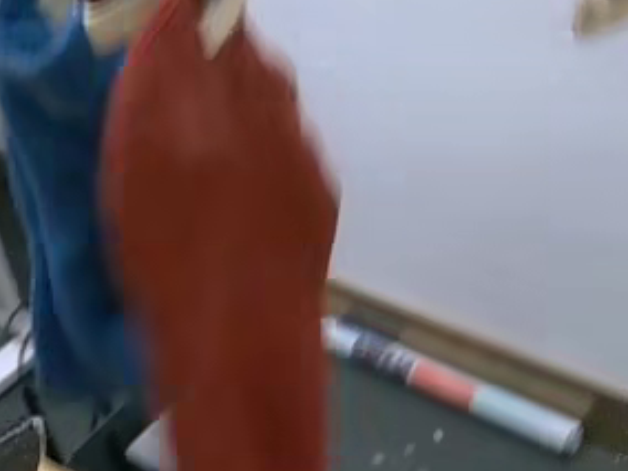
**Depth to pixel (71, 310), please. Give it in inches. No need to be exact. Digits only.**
11

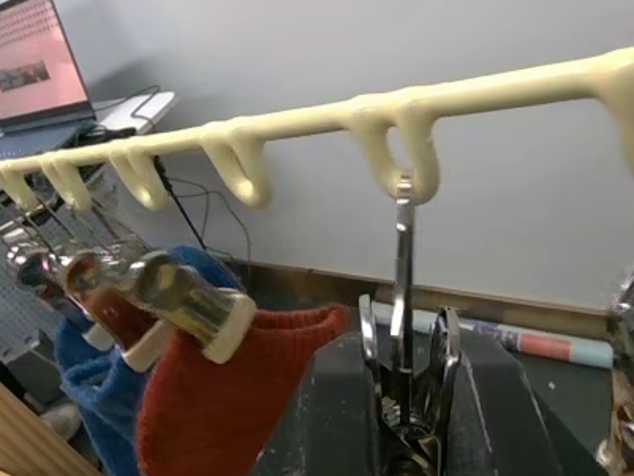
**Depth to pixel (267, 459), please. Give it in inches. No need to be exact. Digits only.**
3

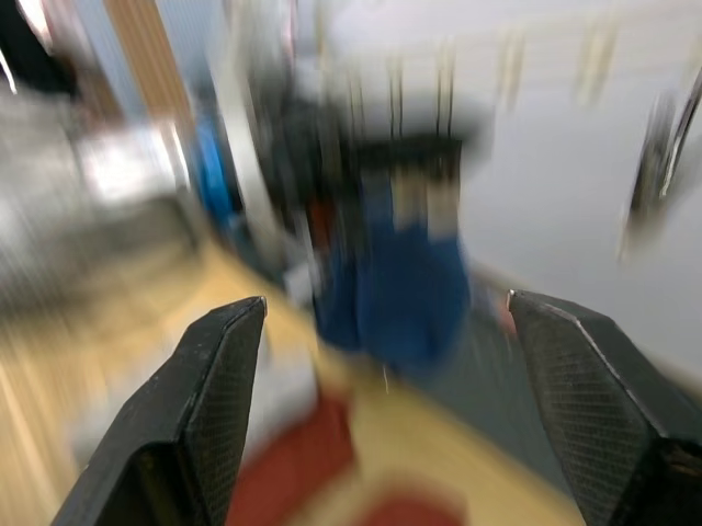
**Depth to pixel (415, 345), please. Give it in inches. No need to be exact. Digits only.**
14

